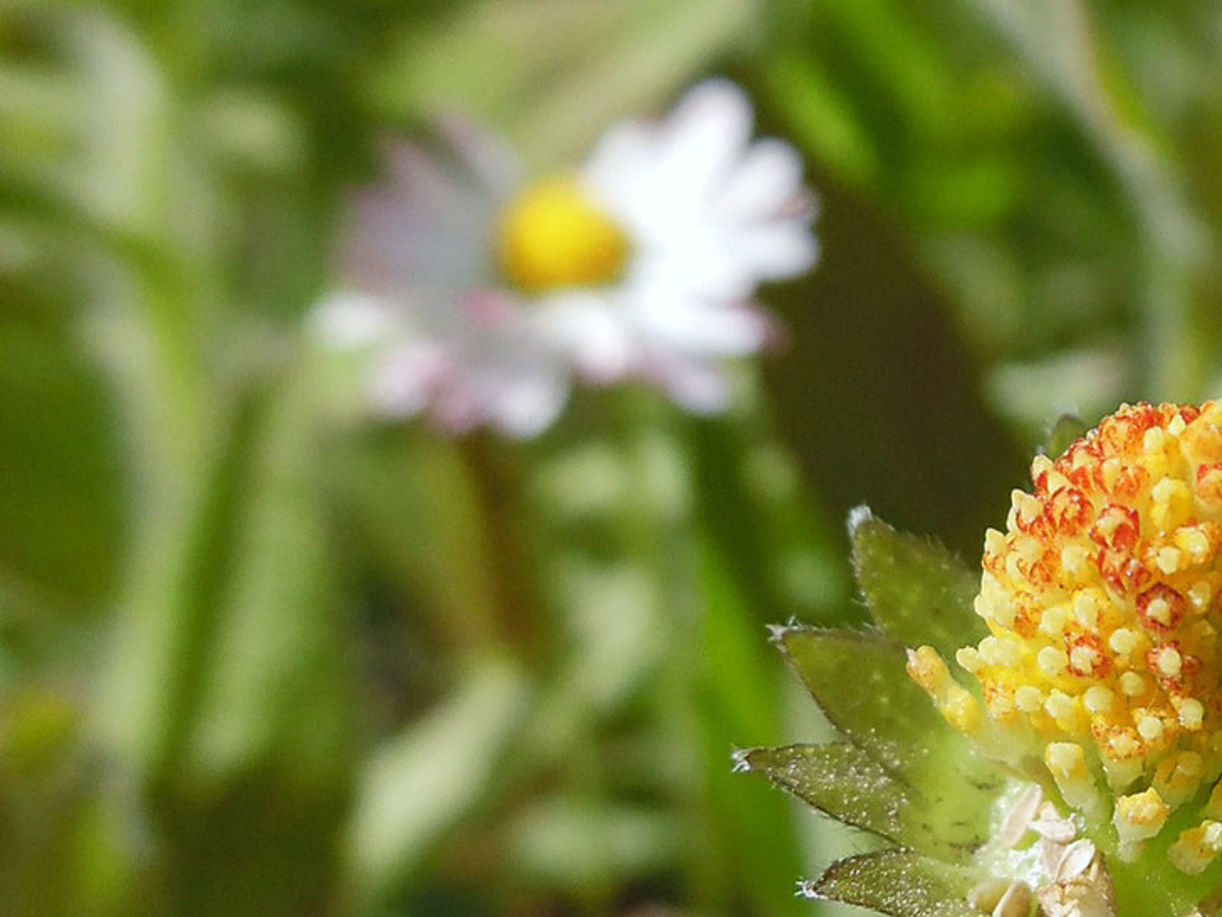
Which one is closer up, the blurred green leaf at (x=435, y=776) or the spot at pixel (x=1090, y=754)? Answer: The spot at pixel (x=1090, y=754)
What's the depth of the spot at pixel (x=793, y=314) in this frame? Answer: 11.7 centimetres
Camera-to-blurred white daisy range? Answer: 11.9 centimetres
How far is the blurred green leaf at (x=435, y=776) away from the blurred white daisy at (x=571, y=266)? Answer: 2.1 centimetres
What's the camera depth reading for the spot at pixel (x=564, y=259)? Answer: 11.9 centimetres
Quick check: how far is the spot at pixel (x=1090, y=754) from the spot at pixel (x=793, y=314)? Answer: 4.6 centimetres
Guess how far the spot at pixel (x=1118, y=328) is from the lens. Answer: 13.5 centimetres
